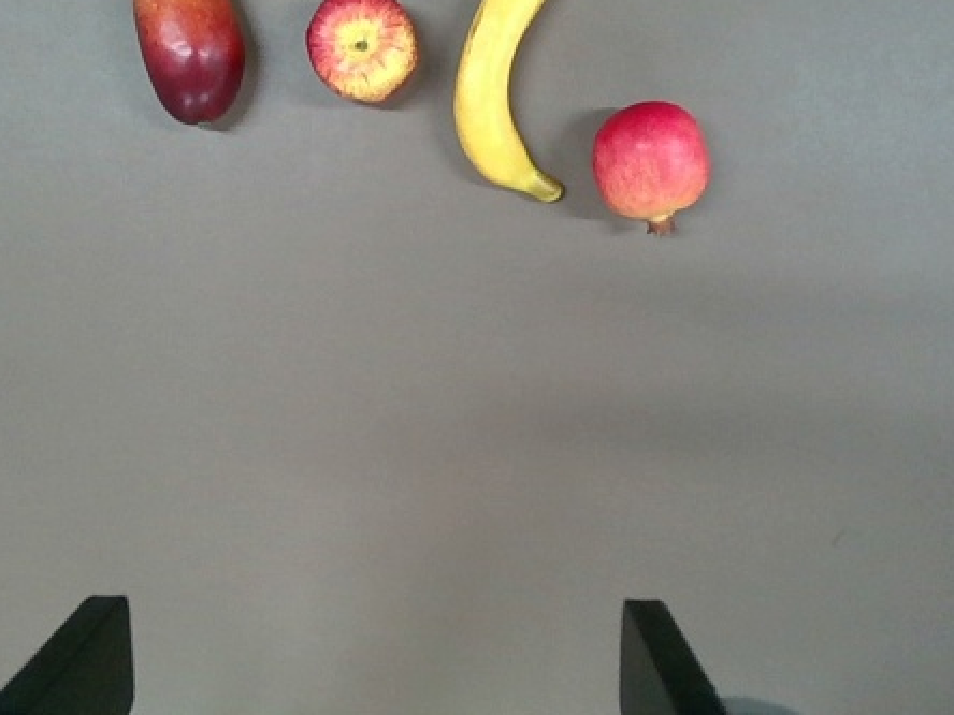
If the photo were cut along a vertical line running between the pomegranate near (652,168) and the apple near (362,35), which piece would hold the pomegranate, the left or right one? right
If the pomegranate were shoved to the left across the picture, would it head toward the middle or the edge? the middle
